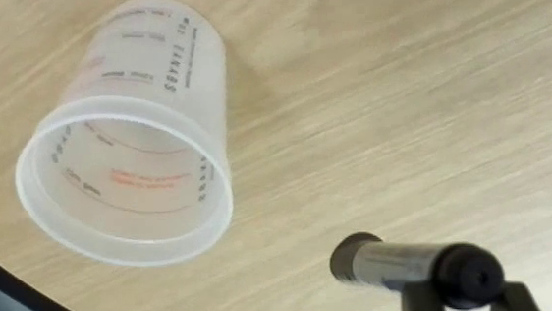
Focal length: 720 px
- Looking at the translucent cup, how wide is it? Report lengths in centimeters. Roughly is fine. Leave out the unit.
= 8
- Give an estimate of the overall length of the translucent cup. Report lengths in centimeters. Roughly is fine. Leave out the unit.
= 13
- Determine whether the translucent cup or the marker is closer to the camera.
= marker
